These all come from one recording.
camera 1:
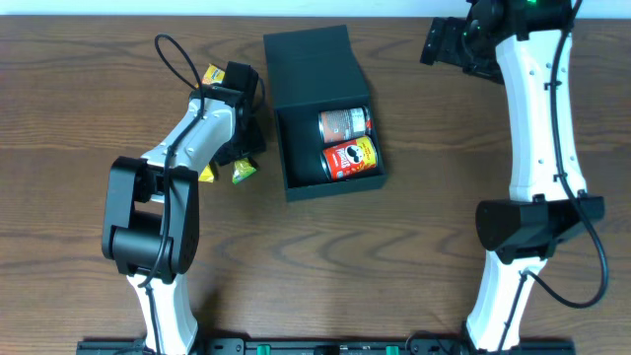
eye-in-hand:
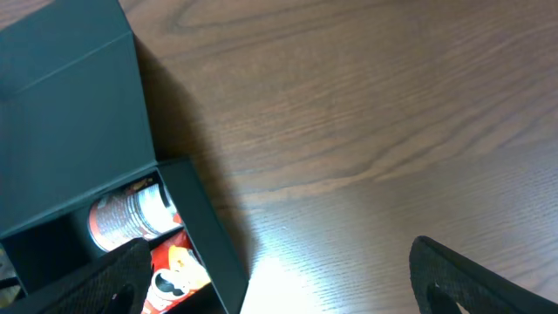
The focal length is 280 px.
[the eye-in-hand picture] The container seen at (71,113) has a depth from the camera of 32 centimetres.
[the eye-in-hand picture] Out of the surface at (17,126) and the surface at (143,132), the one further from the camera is the surface at (17,126).
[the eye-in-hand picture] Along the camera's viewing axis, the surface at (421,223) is 34 centimetres out.
